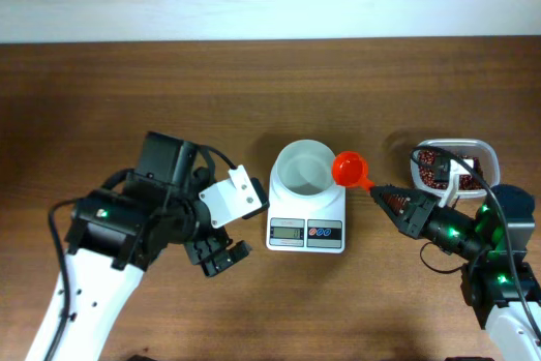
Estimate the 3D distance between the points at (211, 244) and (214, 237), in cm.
1.0
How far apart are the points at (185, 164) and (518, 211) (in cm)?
40.4
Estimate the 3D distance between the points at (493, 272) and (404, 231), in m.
0.12
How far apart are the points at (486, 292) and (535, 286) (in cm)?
6.0
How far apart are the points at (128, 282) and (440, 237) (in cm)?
43.3
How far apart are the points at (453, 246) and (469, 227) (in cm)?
3.5
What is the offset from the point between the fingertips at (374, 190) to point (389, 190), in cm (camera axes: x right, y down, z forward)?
1.8, 0.0, -1.8
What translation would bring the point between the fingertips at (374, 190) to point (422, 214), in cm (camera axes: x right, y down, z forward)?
6.1, 3.5, -4.5
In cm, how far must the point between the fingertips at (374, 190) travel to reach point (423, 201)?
8.4
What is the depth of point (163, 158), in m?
0.50
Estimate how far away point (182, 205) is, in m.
0.56
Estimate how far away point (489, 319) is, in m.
0.58
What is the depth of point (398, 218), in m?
0.70
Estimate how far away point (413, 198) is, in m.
0.69
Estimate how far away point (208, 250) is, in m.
0.60
